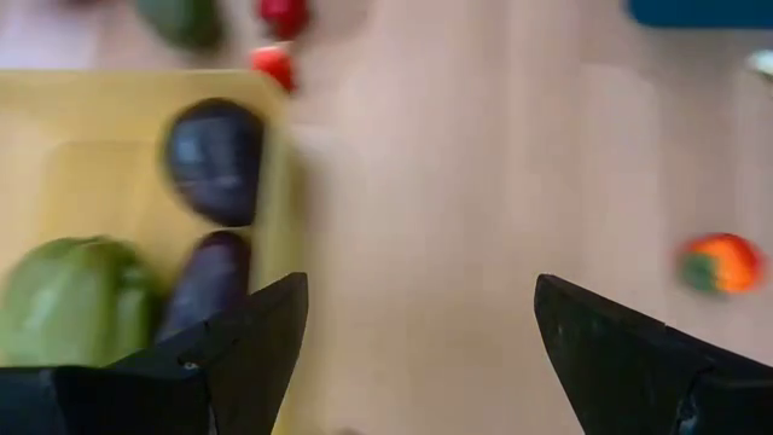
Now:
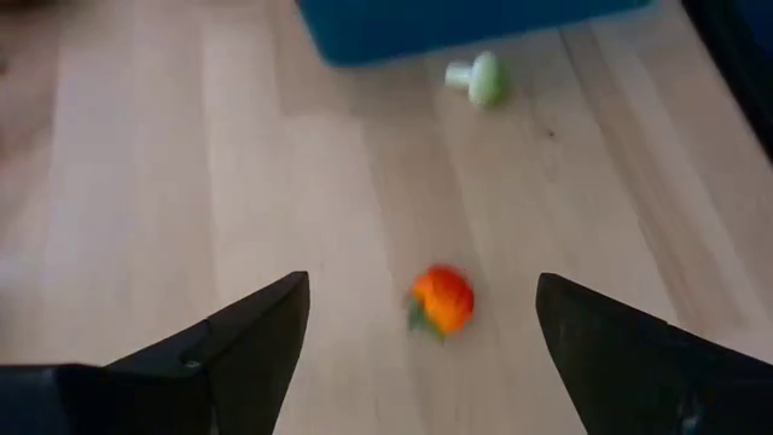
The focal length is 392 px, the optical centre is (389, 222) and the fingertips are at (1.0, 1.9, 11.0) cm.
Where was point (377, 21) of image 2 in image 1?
out of view
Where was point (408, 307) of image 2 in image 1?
[682, 267]
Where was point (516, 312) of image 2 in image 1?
out of view
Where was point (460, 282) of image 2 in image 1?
[747, 249]
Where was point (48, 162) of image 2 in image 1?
[364, 53]
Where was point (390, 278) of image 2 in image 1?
[664, 237]
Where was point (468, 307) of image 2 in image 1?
[754, 271]
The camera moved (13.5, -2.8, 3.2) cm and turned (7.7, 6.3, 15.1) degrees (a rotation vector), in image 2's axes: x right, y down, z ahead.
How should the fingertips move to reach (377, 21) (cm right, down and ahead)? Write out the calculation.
Same point in image 1: out of view, so can't triangulate
Depth ≈ 22.0 cm
Right of the camera = (x − centre x) × depth / focal length = (377 − 389) × 22.0 / 392 = -0.7 cm
Down from the camera = (y − centre y) × depth / focal length = (21 − 222) × 22.0 / 392 = -11.3 cm
From the fingertips = (right, down, depth) − fingertips = (-0.7, -11.3, 22.0) − (1.0, 1.9, 11.0) = (-1.7, -13.2, 11.0) cm
Between the fingers? no
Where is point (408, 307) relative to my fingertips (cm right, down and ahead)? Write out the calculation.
Same point in image 1: (682, 267)
Lens distortion: small
Corrected for the turn = (682, 267) rotated by (-7.7, -6.3, -15.1) degrees = (631, 247)
Parallax in x = 631 − 408 = 223 px
Pixels from centre = 631 − 389 = 242 px
Depth = (focal length × move right − pixels from centre × move ahead) / parallax = (392 × 13.5 − 242 × 3.2) / 223 = (5292 − 774.4) / 223 = 4517.6 / 223 = 20.3 cm
Right of the camera = (x − centre x) × depth / focal length = (408 − 389) × 20.3 / 392 = 1.0 cm
Down from the camera = (y − centre y) × depth / focal length = (307 − 222) × 20.3 / 392 = 4.4 cm
From the fingertips = (right, down, depth) − fingertips = (1.0, 4.4, 20.3) − (1.0, 1.9, 11.0) = (0.0, 2.5, 9.3) cm
Between the fingers? no
